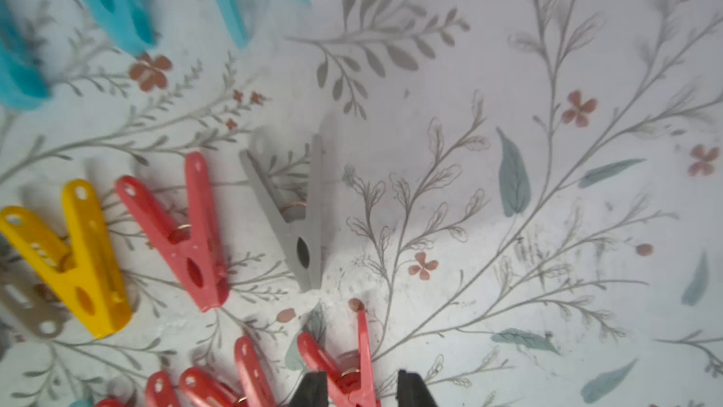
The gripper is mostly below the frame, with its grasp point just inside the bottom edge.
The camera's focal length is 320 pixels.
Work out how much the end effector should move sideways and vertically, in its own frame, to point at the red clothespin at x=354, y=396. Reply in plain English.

In the end effector's frame, pointing the fingers straight at the red clothespin at x=354, y=396 calls for a shift of 0.4 cm left and 3.8 cm down.

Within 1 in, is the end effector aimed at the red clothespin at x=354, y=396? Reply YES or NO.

NO

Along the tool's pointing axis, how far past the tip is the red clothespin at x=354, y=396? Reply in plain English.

For the fingertips to be even with the red clothespin at x=354, y=396, the arm must advance 2.6 cm.

